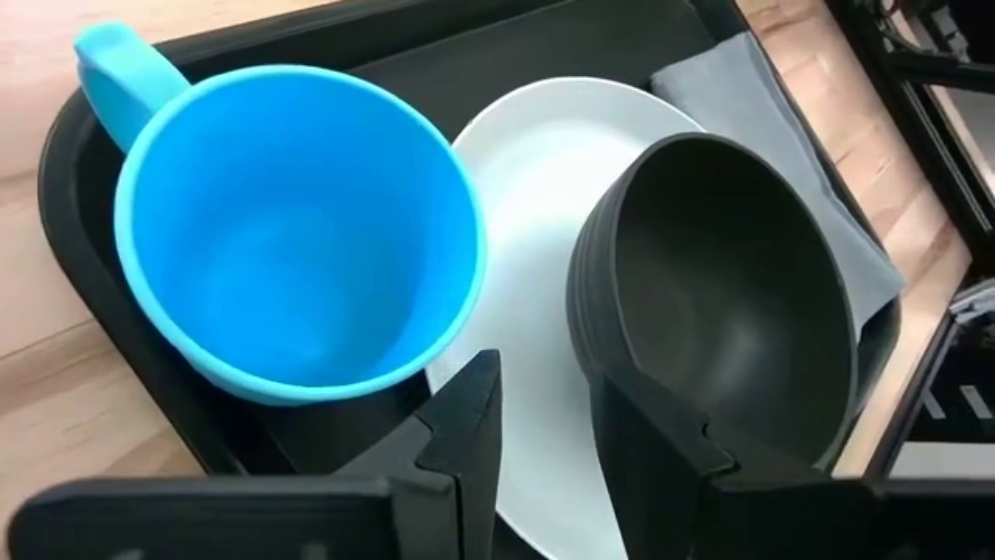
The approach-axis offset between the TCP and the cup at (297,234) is 8.8 centimeters.
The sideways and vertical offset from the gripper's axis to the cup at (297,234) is 8.8 centimeters left and 0.8 centimeters up.
